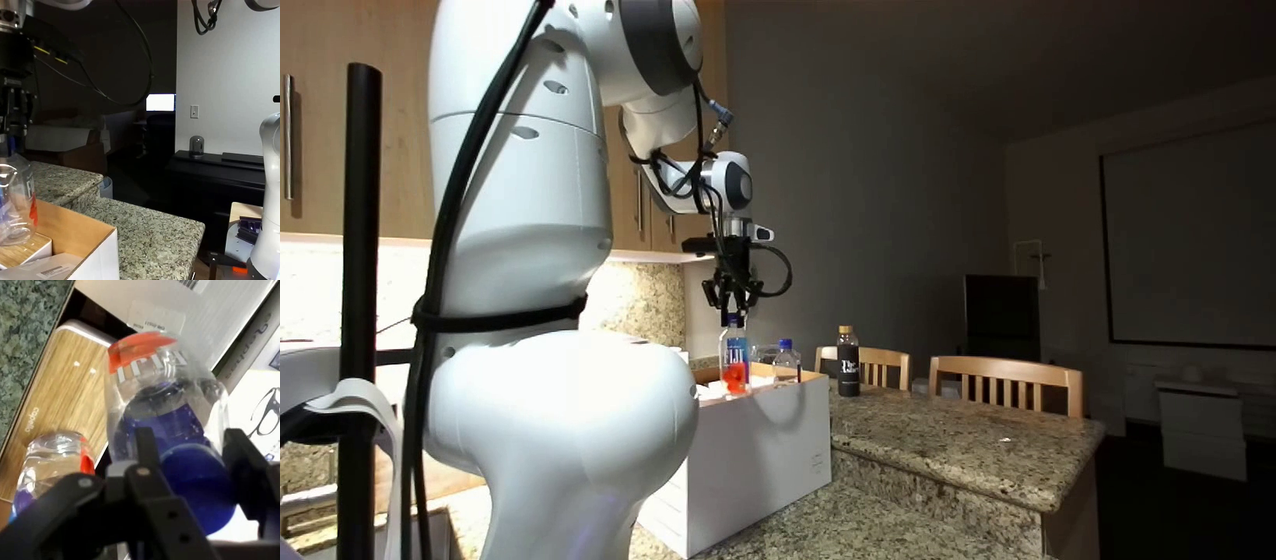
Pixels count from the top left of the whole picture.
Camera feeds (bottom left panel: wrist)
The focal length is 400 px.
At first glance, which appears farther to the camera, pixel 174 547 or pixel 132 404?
pixel 132 404

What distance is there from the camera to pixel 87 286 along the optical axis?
361 mm

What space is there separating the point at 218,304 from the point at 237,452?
208mm

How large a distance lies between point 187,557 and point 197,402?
111 millimetres

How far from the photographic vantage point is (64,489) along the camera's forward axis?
115mm

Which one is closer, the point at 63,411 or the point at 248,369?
the point at 248,369

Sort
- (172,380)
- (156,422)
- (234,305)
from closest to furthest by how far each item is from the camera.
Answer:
(156,422) < (172,380) < (234,305)

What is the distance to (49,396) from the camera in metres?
0.386

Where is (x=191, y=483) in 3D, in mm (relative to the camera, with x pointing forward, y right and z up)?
(145, 19, -23)

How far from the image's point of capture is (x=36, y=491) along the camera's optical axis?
1.045 ft

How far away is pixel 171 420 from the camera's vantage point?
0.584 feet

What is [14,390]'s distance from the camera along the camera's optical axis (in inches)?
21.79

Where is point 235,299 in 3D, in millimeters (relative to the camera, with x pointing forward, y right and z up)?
(327, 77, 98)

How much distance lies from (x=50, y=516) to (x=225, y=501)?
7.2 cm

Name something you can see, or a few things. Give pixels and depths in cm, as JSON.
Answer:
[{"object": "held bottle", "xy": [167, 412], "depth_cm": 18.3}, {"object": "blue cap", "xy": [197, 485], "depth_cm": 14.6}, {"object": "wood-topped case", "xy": [58, 374], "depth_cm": 37.7}, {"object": "barcoded carton", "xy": [195, 292], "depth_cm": 33.3}, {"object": "standing bottle", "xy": [53, 460], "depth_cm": 34.8}]

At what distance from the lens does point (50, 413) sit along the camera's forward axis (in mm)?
393

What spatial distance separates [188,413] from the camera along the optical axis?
181 mm
